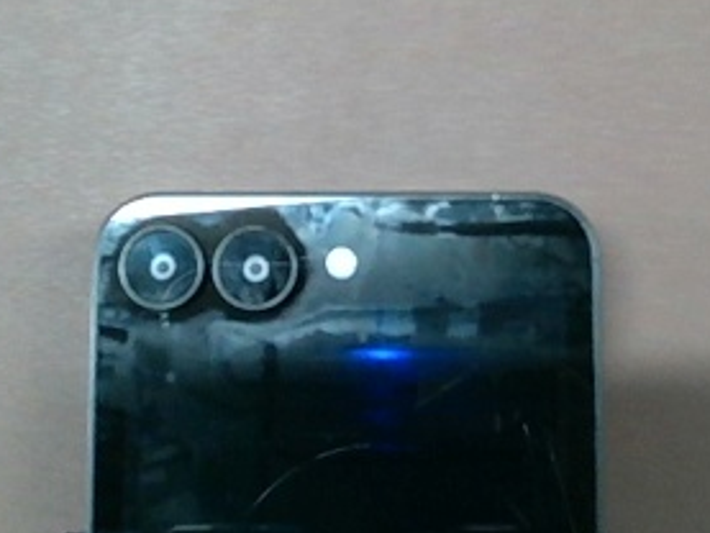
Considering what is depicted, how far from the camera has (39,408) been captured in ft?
0.54

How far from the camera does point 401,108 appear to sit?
161 millimetres

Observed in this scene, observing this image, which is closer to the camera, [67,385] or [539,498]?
[539,498]

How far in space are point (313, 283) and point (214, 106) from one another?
0.04m

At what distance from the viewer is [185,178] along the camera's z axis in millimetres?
164

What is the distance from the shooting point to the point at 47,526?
165mm

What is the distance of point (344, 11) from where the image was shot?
16.2cm

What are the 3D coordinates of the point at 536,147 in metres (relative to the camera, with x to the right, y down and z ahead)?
(0.030, -0.019, 0.159)

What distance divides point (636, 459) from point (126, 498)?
0.258ft

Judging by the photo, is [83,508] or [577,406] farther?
[83,508]

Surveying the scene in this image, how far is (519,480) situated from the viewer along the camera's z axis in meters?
0.14

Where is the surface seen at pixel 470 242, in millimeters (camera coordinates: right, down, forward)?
(17, -4, 146)

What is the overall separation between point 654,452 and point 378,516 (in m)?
0.05

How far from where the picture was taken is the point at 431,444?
5.73 inches

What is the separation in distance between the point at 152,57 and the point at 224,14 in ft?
0.04

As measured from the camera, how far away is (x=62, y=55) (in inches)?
6.52

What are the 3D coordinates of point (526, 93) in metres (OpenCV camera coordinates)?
(0.028, -0.028, 0.159)

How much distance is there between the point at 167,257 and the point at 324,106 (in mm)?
36

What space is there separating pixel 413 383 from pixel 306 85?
5.2 centimetres

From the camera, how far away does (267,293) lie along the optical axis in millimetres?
147
